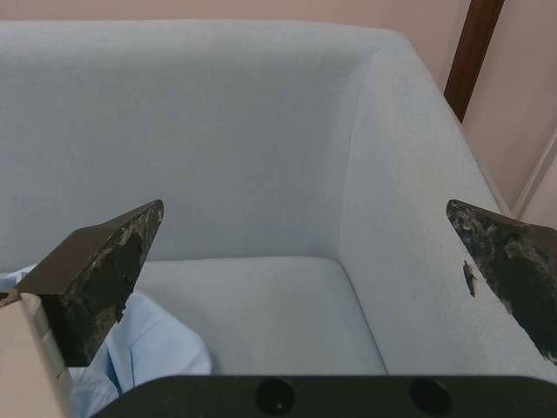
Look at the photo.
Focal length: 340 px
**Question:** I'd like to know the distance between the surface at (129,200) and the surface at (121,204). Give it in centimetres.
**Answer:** 1.4 cm

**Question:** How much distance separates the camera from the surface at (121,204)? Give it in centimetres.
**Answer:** 48.1 cm

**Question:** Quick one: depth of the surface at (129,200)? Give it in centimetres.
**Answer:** 47.8 cm

